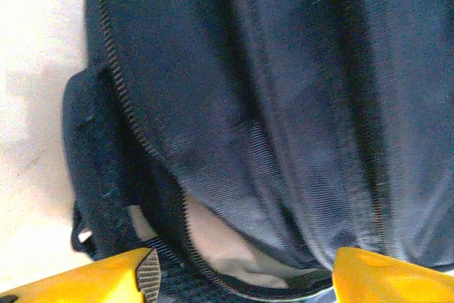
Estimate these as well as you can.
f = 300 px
Q: What's the left-right separation from the fingertips to the backpack located at (301, 107)? I need it in millimetres.
A: Estimate: 18 mm to the right.
Q: Using the camera on the wrist, should the hand be nudged up or down to point right at the backpack located at (301, 107)?
A: Up, in its own frame.
Q: What forward distance along the gripper's axis separates the fingertips from the backpack located at (301, 107)? I need it in millimetres.
A: I'd say 30 mm.
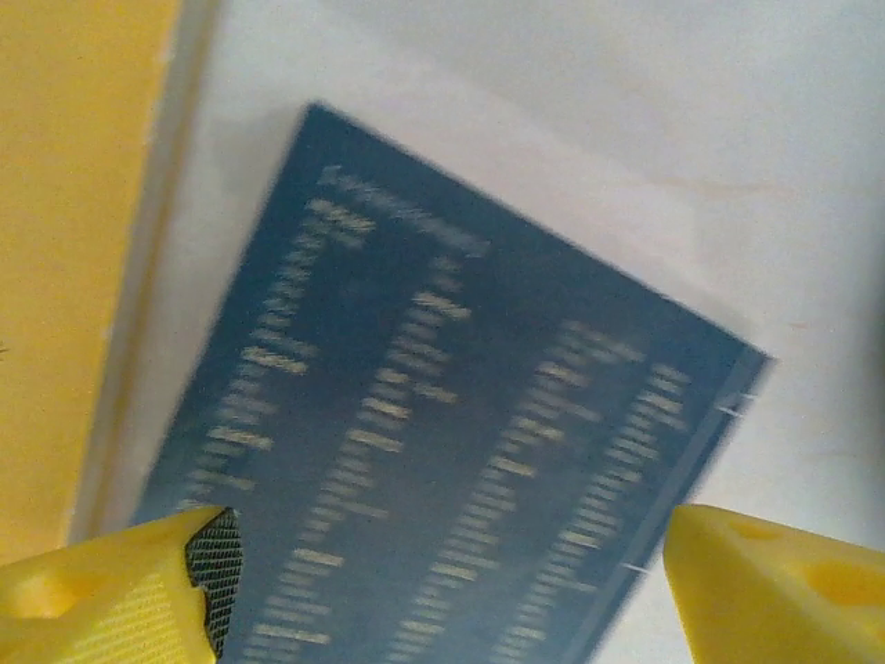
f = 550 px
Q: What's the left-right separation from the fingertips to the dark blue book located at (457, 401)? I need it in millimetres.
A: Estimate: 1 mm to the right.
Q: What forward distance along the gripper's axis separates the fingertips from the dark blue book located at (457, 401)? I need it in millimetres.
A: I'd say 37 mm.
